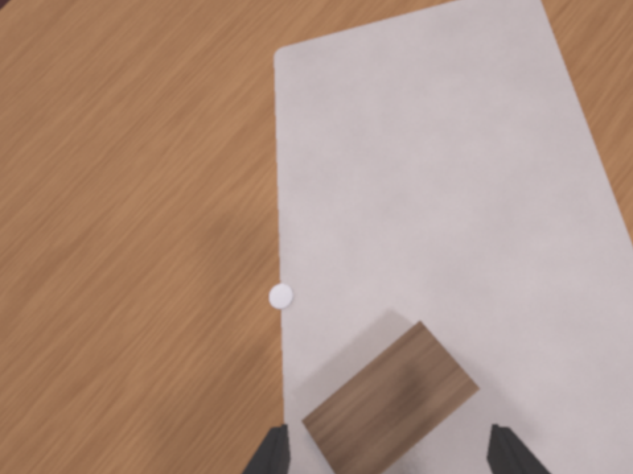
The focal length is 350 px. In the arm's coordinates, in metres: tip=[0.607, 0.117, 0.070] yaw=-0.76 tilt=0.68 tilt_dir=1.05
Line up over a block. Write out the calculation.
Block: pixel (387, 408)
Spot straight below the gripper: (403, 413)
Gap right in the image ≈ -0.008 m
Gap up in the image ≈ 0.003 m
Image right, in the arm's axes = (cos(yaw), sin(yaw)) = (cos(-0.76), sin(-0.76)) = (0.725, -0.689)
Image up, in the arm's axes = (-sin(yaw), cos(yaw)) = (0.689, 0.725)
Move = gap right · image right + gap up · image up = -0.008 · (0.725, -0.689) + 0.003 · (0.689, 0.725) = (-0.004, 0.008) m
New position = tip + move = (0.607, 0.117) + (-0.004, 0.008) = (0.603, 0.125) m
Length of the move = √((-0.004)² + 0.008²) = 0.009 m
Lined up before moving (within 0.02 m)? 0.009 < 0.02, so yes
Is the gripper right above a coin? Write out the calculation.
Coin: pixel (280, 296)
Spot straight below the gripper: (403, 413)
Gap right in the image ≈ -0.098 m
Gap up in the image ≈ 0.080 m
Image right, in the arm's axes = (cos(yaw), sin(yaw)) = (cos(-0.76), sin(-0.76)) = (0.725, -0.689)
Image up, in the arm's axes = (-sin(yaw), cos(yaw)) = (0.689, 0.725)
Move = gap right · image right + gap up · image up = -0.098 · (0.725, -0.689) + 0.080 · (0.689, 0.725) = (-0.016, 0.126) m
New position = tip + move = (0.607, 0.117) + (-0.016, 0.126) = (0.591, 0.243) m
Length of the move = √((-0.016)² + 0.126²) = 0.127 m
Lined up (within 0.02 m)? 0.127 ≥ 0.02, so no
